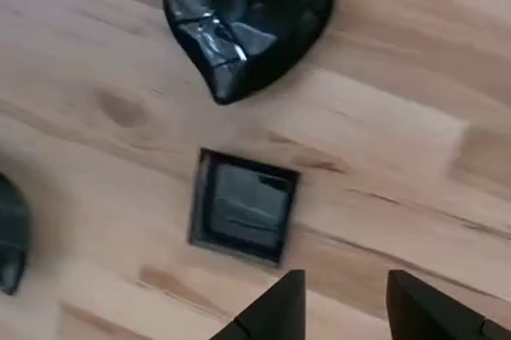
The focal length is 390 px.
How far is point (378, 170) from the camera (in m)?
0.229
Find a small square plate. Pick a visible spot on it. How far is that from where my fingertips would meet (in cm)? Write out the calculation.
Where the fingertips would meet: at (350, 285), depth ≈ 10.9 cm
Small square plate: at (243, 187), depth ≈ 24.2 cm
Forward = object depth − fingertip depth = 24.2 − 10.9 = 13.3 cm
Right of the fingertips ≈ -5.3 cm
Down from the fingertips ≈ -3.8 cm
Total distance = √(forward² + right² + down²) = √(13.3² + (-5.3)² + (-3.8)²) = 14.8 cm
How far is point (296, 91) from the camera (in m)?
0.226
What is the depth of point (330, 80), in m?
0.221
